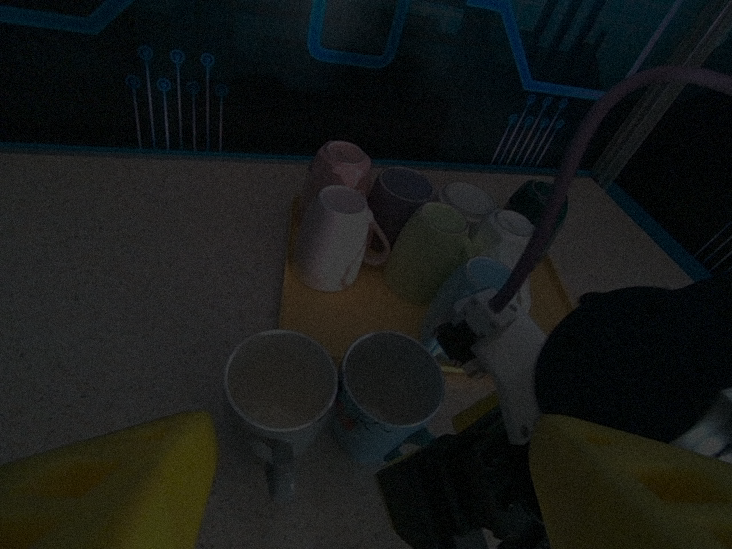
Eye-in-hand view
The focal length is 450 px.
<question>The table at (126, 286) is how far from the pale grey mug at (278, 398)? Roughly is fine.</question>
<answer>21 centimetres</answer>
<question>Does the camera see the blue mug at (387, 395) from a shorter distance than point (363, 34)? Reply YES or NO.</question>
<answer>YES</answer>
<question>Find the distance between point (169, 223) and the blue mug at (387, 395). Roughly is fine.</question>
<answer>33 centimetres</answer>
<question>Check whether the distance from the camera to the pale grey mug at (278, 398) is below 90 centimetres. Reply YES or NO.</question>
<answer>YES</answer>
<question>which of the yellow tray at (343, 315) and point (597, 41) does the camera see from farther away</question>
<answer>point (597, 41)</answer>
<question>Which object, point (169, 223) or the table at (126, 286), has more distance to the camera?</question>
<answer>point (169, 223)</answer>
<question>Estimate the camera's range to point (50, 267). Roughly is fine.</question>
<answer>45 centimetres</answer>
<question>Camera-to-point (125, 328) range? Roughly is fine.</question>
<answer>42 centimetres</answer>
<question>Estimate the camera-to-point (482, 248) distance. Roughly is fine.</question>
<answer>50 centimetres</answer>
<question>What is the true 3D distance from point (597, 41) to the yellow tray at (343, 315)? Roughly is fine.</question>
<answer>64 centimetres</answer>
